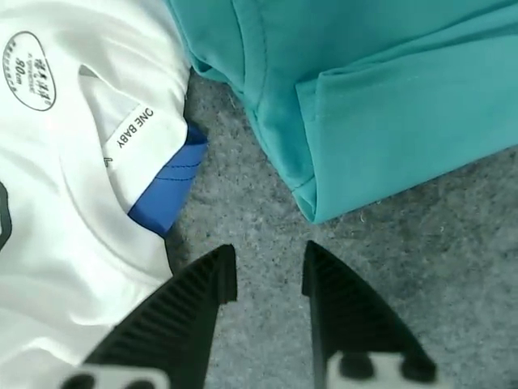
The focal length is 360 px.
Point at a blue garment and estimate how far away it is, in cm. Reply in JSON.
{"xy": [171, 185], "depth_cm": 17.1}
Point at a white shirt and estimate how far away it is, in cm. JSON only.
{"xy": [74, 162], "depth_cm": 16.0}
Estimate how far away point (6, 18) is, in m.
0.131
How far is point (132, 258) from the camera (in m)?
0.168
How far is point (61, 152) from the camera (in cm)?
15.9
